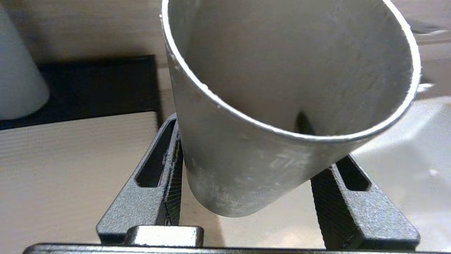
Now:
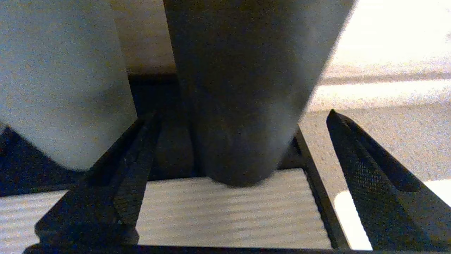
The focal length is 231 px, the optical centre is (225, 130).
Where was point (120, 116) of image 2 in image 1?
[26, 91]
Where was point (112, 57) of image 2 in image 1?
[12, 54]
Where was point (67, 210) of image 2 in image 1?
on the gripper
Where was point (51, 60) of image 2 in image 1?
out of view
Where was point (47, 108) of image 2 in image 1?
out of view
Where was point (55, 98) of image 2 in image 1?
out of view
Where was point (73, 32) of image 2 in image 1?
out of view
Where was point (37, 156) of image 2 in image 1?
out of view
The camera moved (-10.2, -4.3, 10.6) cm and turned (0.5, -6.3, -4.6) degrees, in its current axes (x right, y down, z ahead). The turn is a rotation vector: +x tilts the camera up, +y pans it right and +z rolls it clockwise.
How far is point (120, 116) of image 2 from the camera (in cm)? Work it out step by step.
Same point in image 1: (26, 91)
Lens distortion: small
Without the rotation = (26, 91) rotated by (-0.5, 6.3, 4.6) degrees = (70, 83)
Disparity in x = 70 - 120 = -50 px
Pixels from centre = 70 - 225 = -155 px
Depth = (focal length * move right - pixels from centre * move ahead) / disparity = (231 * (-10.2) - (-155) * 10.6) / (-50) = (-2356.2 - (-1643)) / (-50) = -713.2 / (-50) = 14.3 cm
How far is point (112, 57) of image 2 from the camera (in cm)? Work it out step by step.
Same point in image 1: (12, 54)
Lens distortion: small
Without the rotation = (12, 54) rotated by (-0.5, 6.3, 4.6) degrees = (61, 48)
Disparity in x = 61 - 112 = -51 px
Pixels from centre = 61 - 225 = -164 px
Depth = (focal length * move right - pixels from centre * move ahead) / disparity = (231 * (-10.2) - (-164) * 10.6) / (-51) = (-2356.2 - (-1738.4)) / (-51) = -617.8 / (-51) = 12.1 cm
